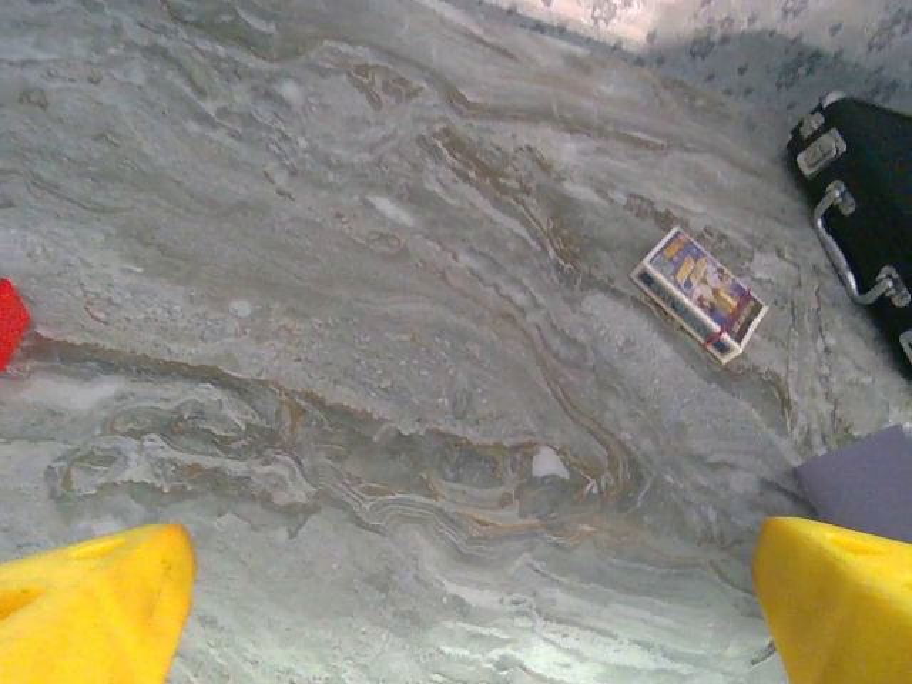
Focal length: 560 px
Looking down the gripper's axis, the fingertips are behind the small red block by 143 mm.
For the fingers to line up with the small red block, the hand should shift 191 mm left.
